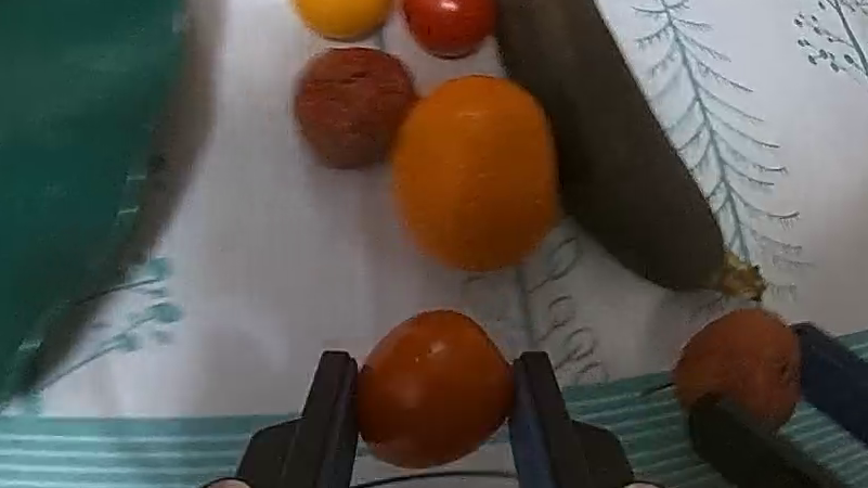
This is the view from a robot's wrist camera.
A gripper closing on the tomato located at (x=436, y=383) needs an opening of about 28 millimetres.
Measured from the camera, the closer of the tomato located at (x=436, y=383) and the green scalloped plate located at (x=2, y=100) is the tomato.
The distance separating the tomato located at (x=436, y=383) and the green scalloped plate located at (x=2, y=100) is roughly 141 millimetres.
